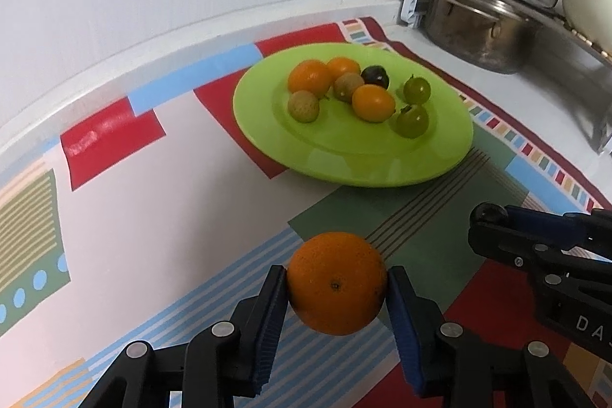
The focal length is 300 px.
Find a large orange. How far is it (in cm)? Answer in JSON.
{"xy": [335, 276], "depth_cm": 10.2}
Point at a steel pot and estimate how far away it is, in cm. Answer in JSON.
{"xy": [474, 26], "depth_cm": 34.3}
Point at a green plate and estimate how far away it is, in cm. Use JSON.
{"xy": [341, 149], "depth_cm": 23.0}
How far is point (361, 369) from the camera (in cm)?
13.9
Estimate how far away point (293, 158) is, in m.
0.201
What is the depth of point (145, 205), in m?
0.185
